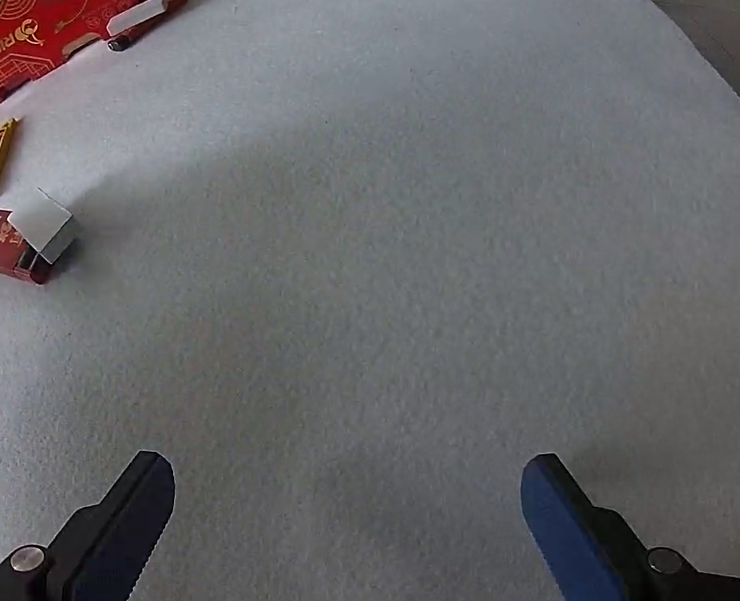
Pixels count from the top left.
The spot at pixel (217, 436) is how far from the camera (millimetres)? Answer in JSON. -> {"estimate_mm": 146}
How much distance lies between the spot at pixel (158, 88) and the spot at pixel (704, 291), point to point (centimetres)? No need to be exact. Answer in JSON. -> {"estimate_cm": 30}
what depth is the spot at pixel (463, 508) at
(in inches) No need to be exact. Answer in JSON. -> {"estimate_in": 5}
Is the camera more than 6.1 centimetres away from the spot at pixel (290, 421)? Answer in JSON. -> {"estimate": true}
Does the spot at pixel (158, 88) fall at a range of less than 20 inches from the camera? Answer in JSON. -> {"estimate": true}
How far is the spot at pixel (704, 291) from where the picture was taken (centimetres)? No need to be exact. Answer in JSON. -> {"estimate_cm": 14}
